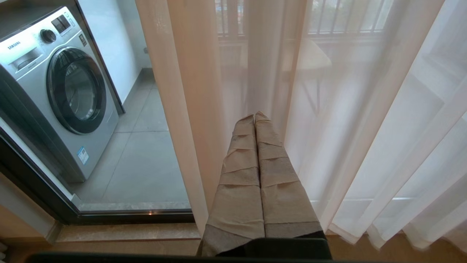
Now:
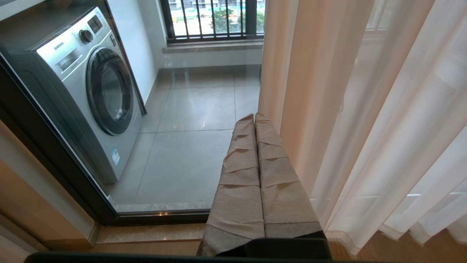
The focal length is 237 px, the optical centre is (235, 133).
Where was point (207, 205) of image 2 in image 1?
[172, 205]
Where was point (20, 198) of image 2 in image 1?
out of view
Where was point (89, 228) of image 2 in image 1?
[48, 226]
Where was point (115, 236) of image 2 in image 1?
[76, 234]
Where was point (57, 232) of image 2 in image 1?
[13, 228]
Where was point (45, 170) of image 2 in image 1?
out of view
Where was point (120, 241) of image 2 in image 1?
[81, 239]
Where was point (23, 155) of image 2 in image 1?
out of view
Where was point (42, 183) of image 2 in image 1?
out of view
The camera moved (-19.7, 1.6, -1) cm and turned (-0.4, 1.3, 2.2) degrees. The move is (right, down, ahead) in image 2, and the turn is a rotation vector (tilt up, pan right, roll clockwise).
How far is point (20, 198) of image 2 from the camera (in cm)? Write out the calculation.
Match in image 1: out of view, so can't triangulate
Estimated depth ≈ 84.3 cm
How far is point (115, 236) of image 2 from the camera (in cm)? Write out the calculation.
Match in image 1: (76, 234)
Lens distortion: small
With the camera's turn undone = (76, 234) rotated by (0.4, -1.3, -2.2) degrees = (73, 240)
Shift in x = 73 - 115 = -42 px
Pixels from centre = 73 - 235 = -162 px
Depth = (focal length × move right - pixels from centre × move ahead) / shift = (237 × (-19.7) - (-162) × (-1)) / (-42) = (-4668.9 - 162) / (-42) = -4830.9 / (-42) = 115.0 cm
